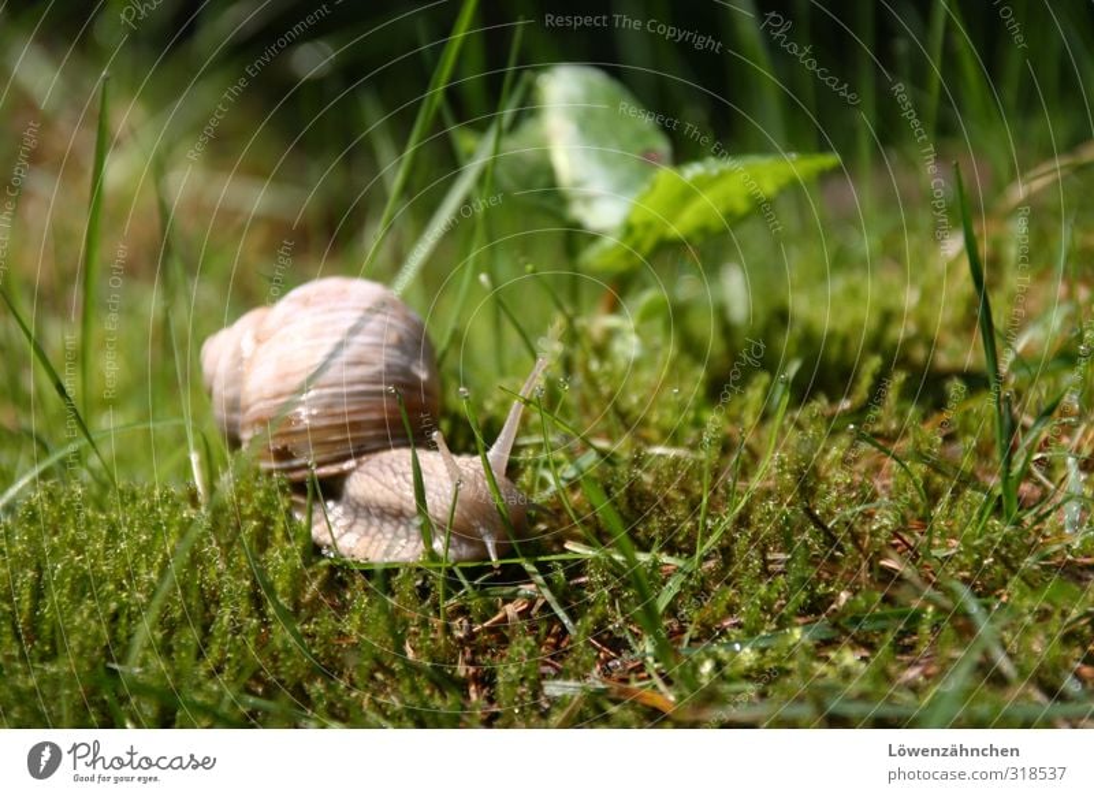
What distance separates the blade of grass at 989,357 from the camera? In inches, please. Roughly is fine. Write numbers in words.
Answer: Ten inches
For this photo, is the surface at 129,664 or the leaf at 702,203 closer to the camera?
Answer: The surface at 129,664
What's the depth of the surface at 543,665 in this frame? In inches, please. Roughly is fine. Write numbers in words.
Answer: Ten inches
